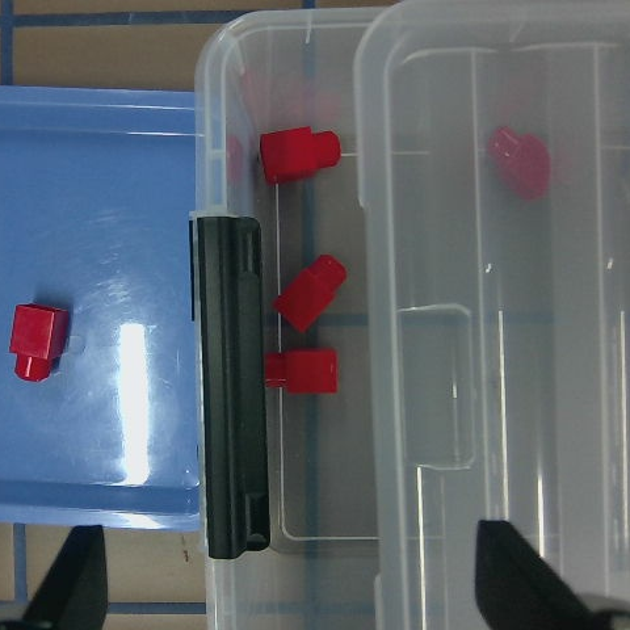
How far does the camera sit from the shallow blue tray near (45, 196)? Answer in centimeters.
approximately 48.6 cm
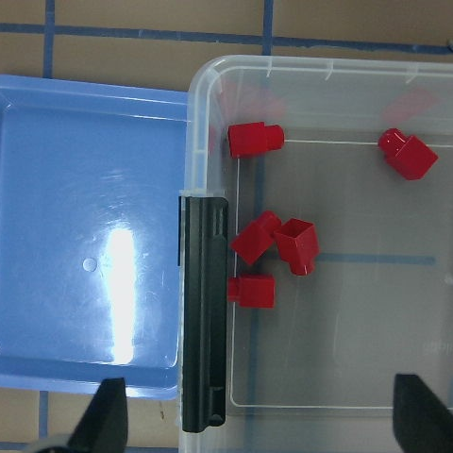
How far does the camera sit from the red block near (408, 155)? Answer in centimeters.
approximately 45.9 cm
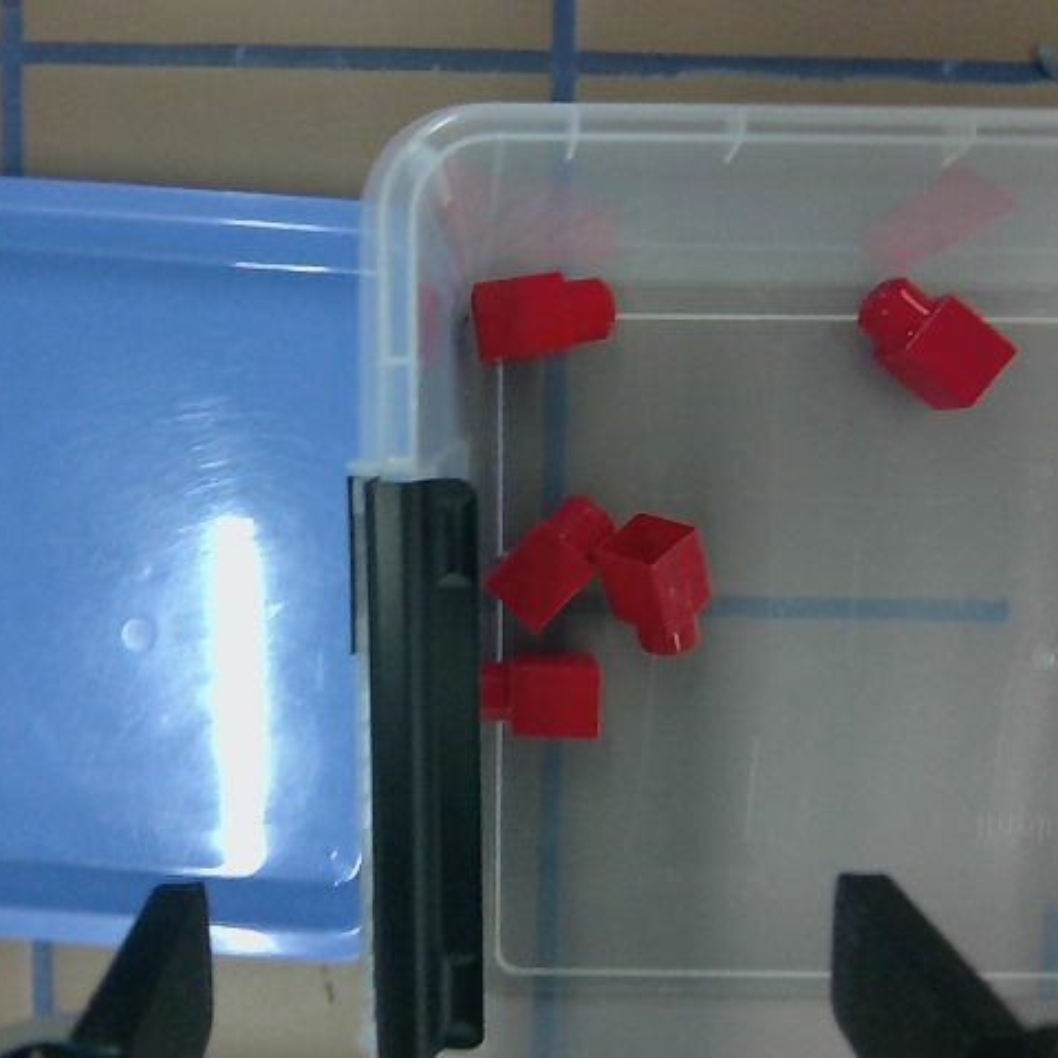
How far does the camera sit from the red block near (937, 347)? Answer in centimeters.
approximately 41.8 cm
